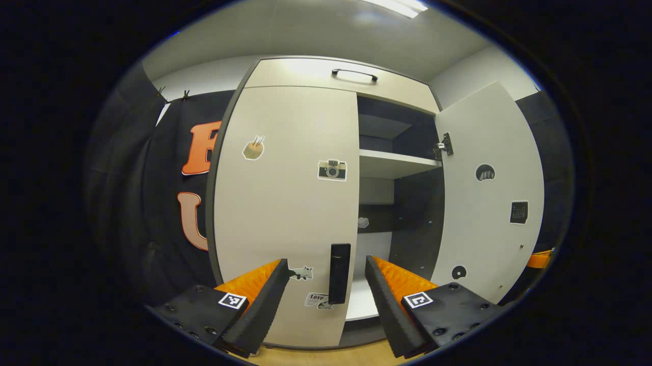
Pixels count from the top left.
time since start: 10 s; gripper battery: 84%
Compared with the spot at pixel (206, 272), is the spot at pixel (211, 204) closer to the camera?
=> yes
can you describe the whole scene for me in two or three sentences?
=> a pale cabinet with dark edges stands in front of the gripper, with its right door swung open to show mostly empty shelves. the doors have a few stickers on them, including one of a camera. dark curtains hang around it, with big orange-red letters on the left.
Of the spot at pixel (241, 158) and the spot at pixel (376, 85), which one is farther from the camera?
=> the spot at pixel (376, 85)
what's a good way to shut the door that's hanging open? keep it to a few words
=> push it gently by its outer edge
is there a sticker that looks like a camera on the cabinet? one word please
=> yes
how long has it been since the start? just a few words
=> 10 seconds
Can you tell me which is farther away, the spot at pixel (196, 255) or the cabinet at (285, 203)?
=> the spot at pixel (196, 255)
